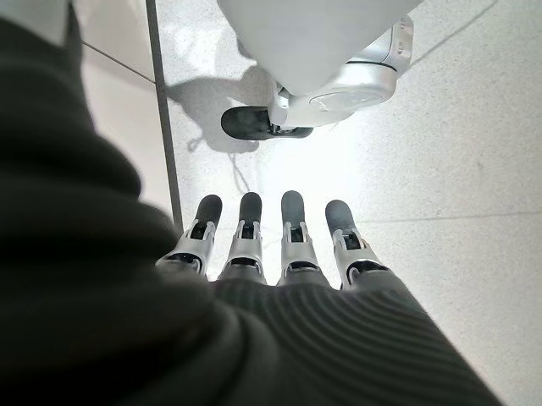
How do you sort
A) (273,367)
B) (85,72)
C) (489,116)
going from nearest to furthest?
1. (273,367)
2. (85,72)
3. (489,116)

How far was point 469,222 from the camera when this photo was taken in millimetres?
485

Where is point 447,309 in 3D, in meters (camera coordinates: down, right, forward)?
(0.214, 0.409, 0.517)

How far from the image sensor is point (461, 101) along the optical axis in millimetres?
457

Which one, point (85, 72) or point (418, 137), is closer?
point (85, 72)

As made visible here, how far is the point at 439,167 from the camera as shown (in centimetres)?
47.8

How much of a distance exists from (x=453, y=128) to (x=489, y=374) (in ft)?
1.741

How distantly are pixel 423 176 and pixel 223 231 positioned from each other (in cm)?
41.1

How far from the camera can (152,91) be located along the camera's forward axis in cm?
41.6

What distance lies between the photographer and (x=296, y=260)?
96mm

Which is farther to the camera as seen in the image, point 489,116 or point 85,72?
point 489,116

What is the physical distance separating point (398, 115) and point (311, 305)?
52.4 cm

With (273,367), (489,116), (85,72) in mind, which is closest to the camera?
(273,367)

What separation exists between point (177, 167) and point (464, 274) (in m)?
0.621

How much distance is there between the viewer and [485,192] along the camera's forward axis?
18.66 inches

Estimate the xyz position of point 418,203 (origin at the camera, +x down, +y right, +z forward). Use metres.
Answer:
(-0.004, 0.332, 0.493)

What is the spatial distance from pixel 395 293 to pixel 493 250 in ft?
1.993

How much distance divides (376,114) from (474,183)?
8.99 inches

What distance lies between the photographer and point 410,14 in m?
0.443

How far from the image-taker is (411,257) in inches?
20.12

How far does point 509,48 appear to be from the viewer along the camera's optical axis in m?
0.433

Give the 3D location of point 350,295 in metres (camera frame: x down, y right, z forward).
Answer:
(0.024, 0.027, 0.067)
